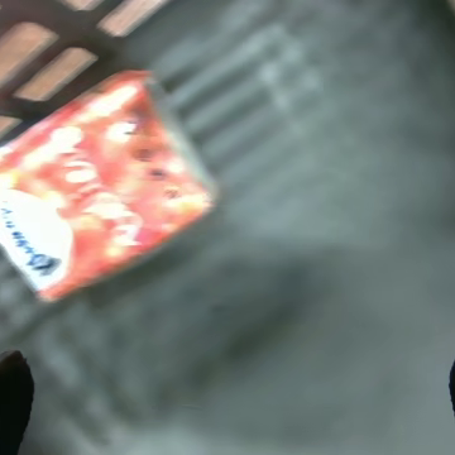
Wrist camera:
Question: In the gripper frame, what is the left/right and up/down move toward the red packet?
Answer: 0.05m to the left and 0.02m up

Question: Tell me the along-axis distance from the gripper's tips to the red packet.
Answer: 0.06m

